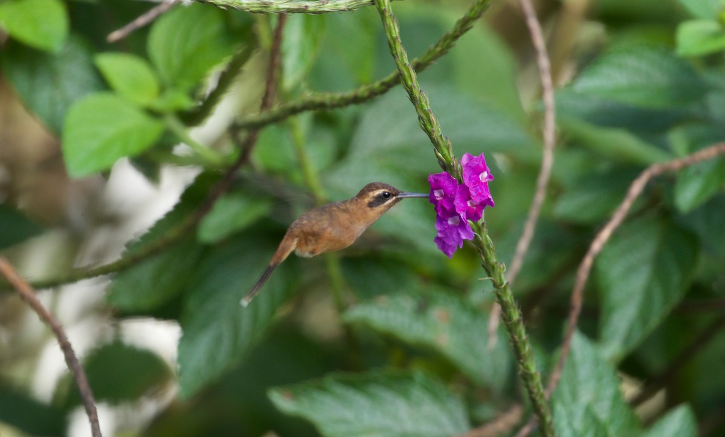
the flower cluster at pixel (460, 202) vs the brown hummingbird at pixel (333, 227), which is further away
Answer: brown hummingbird
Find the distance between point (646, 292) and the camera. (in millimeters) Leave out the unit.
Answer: 748
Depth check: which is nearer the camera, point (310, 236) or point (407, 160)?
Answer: point (310, 236)
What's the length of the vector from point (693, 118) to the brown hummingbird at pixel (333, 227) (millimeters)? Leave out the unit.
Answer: 344
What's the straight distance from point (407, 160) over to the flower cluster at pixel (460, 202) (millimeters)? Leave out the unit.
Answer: 349
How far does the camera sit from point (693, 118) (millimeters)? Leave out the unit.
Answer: 770
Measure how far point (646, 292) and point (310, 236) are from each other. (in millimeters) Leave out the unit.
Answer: 297
